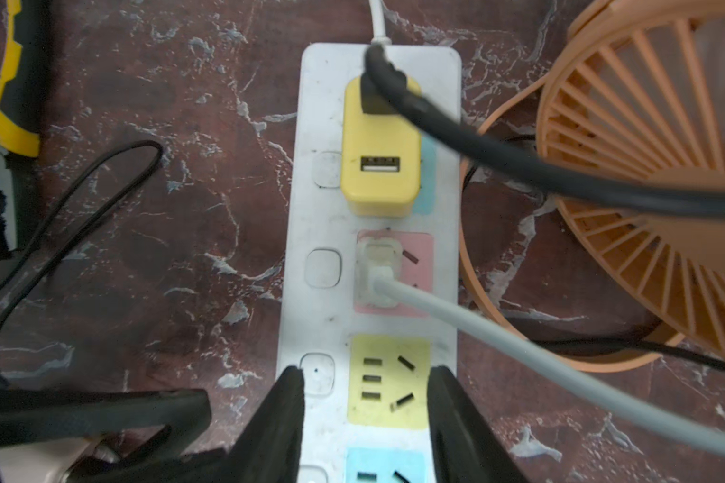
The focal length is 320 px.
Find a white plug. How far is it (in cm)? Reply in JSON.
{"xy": [380, 253], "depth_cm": 14.3}
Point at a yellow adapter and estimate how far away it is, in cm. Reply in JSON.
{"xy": [380, 142], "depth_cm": 10.3}
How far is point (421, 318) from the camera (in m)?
0.141
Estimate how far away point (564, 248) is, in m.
0.174
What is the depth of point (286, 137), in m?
0.183
